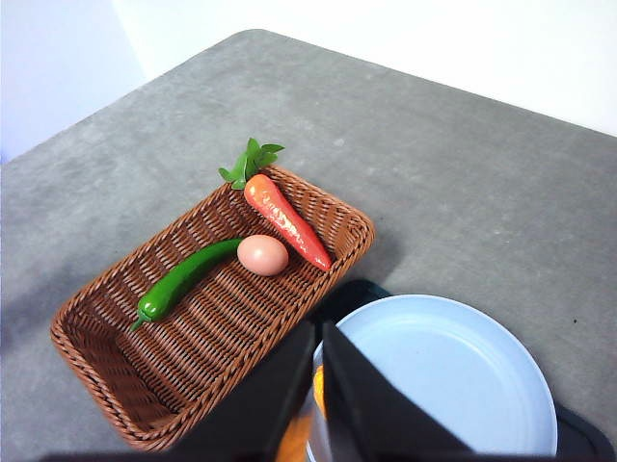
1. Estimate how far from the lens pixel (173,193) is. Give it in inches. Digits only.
24.6
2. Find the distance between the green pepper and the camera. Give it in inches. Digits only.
18.3
